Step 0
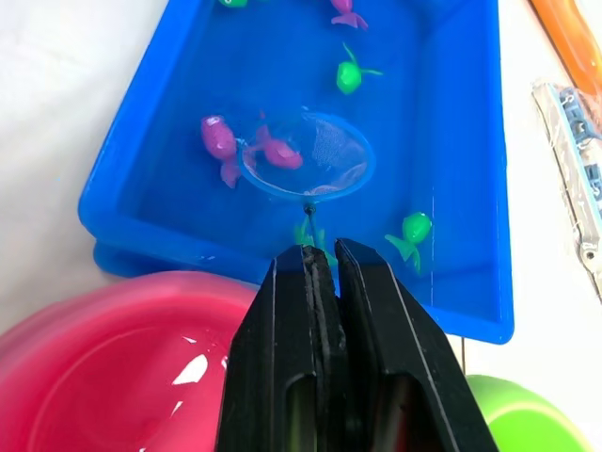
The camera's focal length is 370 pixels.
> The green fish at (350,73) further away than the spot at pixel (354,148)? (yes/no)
Yes.
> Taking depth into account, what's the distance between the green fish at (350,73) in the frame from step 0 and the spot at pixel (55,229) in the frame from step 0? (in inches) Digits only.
7.7
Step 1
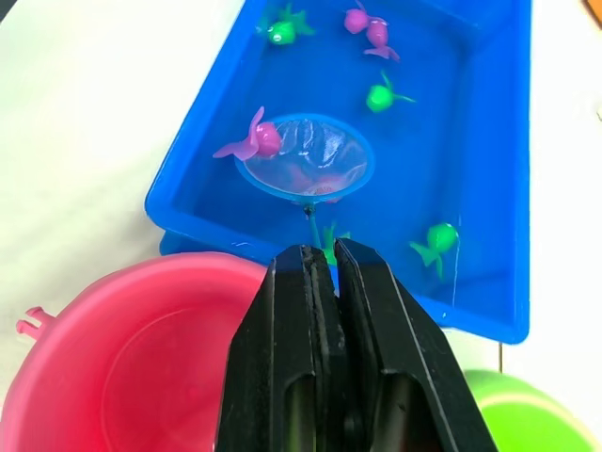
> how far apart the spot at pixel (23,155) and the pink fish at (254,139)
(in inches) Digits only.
5.5
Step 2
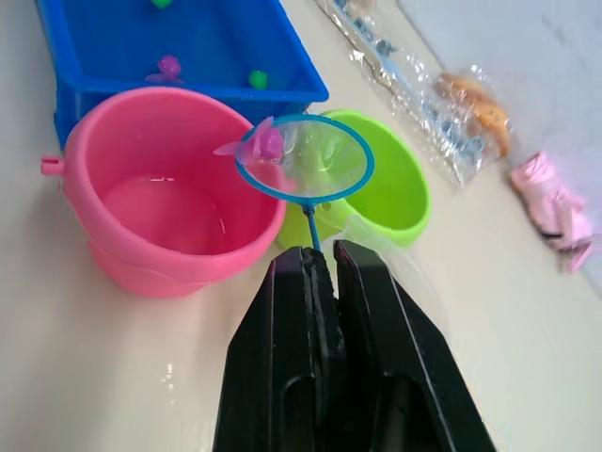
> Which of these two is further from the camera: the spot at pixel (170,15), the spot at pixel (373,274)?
spot at pixel (170,15)
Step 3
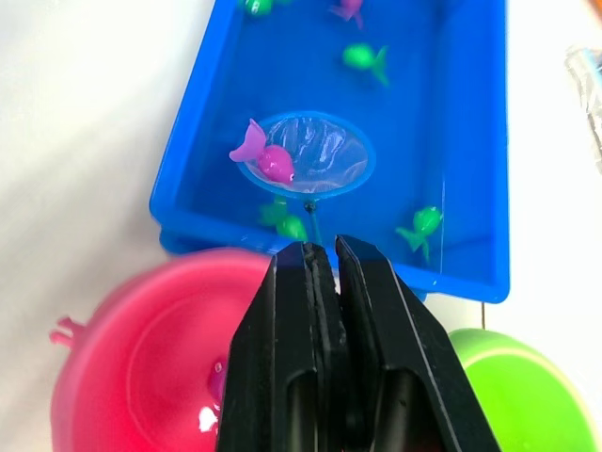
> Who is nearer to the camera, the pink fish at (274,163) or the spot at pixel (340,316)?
spot at pixel (340,316)
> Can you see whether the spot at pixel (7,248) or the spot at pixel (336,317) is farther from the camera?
spot at pixel (7,248)
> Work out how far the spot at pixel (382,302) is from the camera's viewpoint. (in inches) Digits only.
2.6
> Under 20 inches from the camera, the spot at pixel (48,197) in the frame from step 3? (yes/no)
Yes.
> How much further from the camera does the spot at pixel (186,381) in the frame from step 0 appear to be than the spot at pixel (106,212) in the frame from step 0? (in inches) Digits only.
1.7
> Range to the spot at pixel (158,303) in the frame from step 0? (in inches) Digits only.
4.6
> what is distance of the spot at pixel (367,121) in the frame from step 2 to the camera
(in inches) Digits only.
10.1
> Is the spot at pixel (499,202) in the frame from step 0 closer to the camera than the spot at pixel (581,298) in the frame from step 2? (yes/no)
Yes.
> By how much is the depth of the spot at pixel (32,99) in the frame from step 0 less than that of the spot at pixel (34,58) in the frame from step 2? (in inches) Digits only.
3.4
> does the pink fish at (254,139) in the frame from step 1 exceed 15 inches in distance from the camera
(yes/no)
No.
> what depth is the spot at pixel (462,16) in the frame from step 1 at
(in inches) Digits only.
12.3
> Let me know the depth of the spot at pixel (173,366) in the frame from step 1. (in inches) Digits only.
7.5
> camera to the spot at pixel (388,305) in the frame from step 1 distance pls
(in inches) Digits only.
2.6
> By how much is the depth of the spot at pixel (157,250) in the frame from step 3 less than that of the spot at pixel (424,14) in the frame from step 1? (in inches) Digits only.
3.7
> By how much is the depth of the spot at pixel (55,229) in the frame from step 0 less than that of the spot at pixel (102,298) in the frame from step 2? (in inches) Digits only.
1.9
